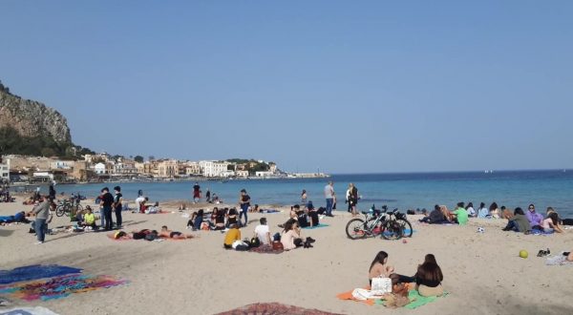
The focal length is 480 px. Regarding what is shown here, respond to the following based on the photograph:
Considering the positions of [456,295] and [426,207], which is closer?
[456,295]

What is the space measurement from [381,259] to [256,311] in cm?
291

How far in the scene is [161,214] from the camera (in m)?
25.1

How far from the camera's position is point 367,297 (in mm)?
8086

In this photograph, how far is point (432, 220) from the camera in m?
19.0

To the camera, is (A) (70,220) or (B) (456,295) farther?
(A) (70,220)

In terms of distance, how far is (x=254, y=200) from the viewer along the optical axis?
166 feet

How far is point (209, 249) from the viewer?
44.4ft

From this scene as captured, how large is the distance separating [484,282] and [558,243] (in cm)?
599

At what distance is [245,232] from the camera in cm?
1769

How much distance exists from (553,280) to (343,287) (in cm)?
404

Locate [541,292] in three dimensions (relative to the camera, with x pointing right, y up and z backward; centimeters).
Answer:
(446, -236, -833)

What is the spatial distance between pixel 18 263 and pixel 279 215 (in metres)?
13.6

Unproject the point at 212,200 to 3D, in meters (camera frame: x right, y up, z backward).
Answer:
(-5.73, -3.36, -36.97)

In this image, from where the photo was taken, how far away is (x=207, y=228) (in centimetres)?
1784

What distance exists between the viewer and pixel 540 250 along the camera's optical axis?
1198 centimetres

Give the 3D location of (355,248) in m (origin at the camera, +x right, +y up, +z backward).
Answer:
(1.91, -2.51, -13.16)

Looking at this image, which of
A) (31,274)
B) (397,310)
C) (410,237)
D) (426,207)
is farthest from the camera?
(426,207)

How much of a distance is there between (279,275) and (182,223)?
11312 mm

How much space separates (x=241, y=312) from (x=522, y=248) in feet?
29.7

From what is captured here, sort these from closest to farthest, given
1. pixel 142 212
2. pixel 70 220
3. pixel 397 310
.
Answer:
pixel 397 310
pixel 70 220
pixel 142 212

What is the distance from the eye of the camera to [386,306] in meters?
7.71
